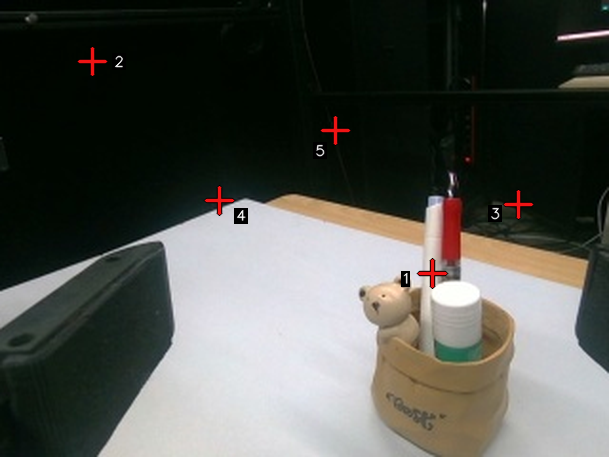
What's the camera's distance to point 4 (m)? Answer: 1.44
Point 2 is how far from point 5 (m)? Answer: 0.85
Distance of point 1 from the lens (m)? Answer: 0.26
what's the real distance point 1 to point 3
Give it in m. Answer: 1.95
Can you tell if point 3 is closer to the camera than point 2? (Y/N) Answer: N.
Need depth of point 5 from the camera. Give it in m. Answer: 1.62
